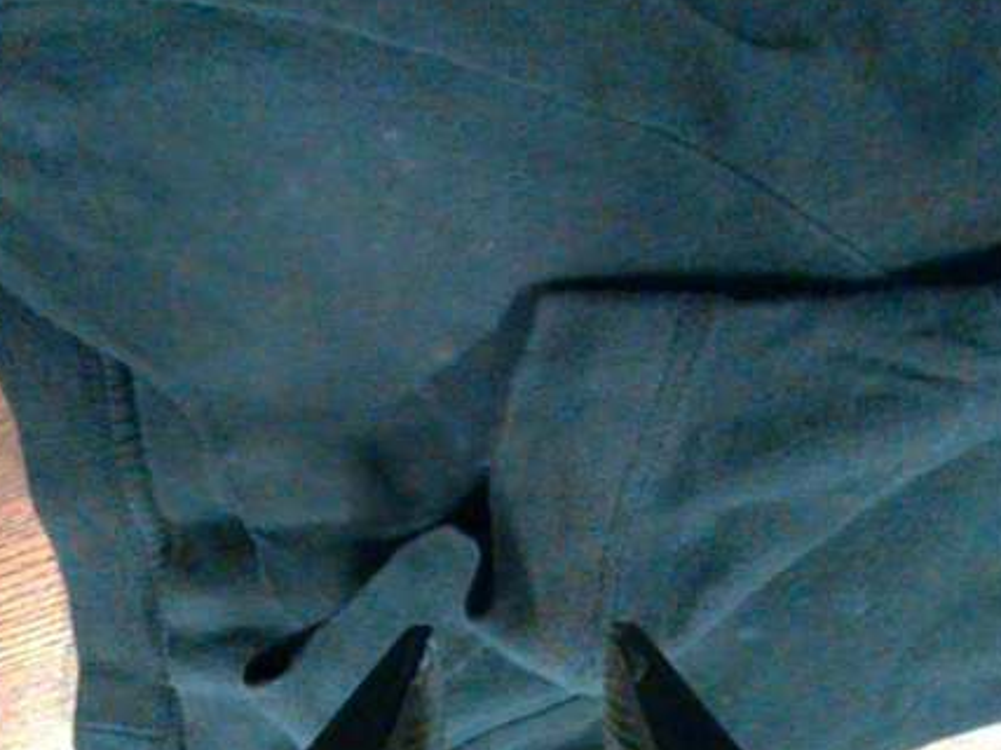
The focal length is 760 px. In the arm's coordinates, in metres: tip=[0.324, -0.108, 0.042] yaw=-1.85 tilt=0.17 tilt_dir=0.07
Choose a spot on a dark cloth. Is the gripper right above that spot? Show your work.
Dark cloth: at (552, 303)
Where the gripper would land: (535, 549)
Gap right in the picture: about 0.001 m
Gap up in the picture: about 0.039 m
Picture right, in the arm's axes = (cos(yaw), sin(yaw)) = (cos(-1.85), sin(-1.85)) = (-0.276, -0.961)
Picture up, in the arm's axes = (-sin(yaw), cos(yaw)) = (0.961, -0.276)
Move = gap right * picture right + gap up * picture up = 0.001 * (-0.276, -0.961) + 0.039 * (0.961, -0.276) = (0.037, -0.012) m
Goal = tip + move = (0.324, -0.108) + (0.037, -0.012) = (0.361, -0.120) m
Distance to move = sqrt(0.037^2 + (-0.012)^2) = 0.039 m
Lined up (within 0.02 m)? 0.039 >= 0.02, so no
